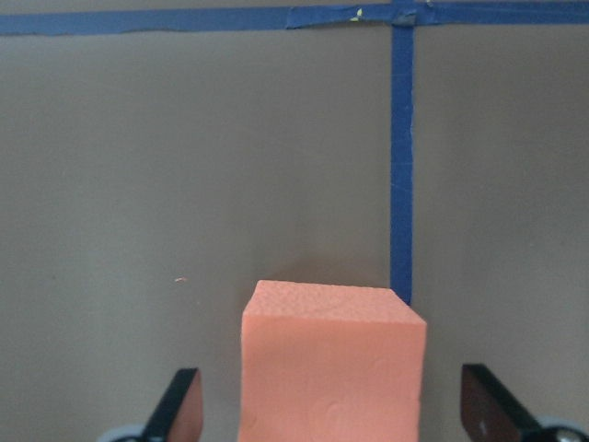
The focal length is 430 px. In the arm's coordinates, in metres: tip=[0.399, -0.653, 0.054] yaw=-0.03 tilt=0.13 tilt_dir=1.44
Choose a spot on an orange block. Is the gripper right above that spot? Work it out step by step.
Orange block: pixel (332, 354)
Spot straight below the gripper: (328, 376)
Offset right in the picture ≈ -0.001 m
Offset up in the picture ≈ 0.017 m
Picture right, in the arm's axes = (cos(yaw), sin(yaw)) = (cos(-0.03), sin(-0.03)) = (1.000, -0.030)
Picture up, in the arm's axes = (-sin(yaw), cos(yaw)) = (0.030, 1.000)
Move = offset right × picture right + offset up × picture up = -0.001 × (1.000, -0.030) + 0.017 × (0.030, 1.000) = (0.000, 0.017) m
Target = tip + move = (0.399, -0.653) + (0.000, 0.017) = (0.399, -0.636) m
Length of the move = √(0.000² + 0.017²) = 0.017 m
Lined up (within 0.02 m)? 0.017 < 0.02, so yes
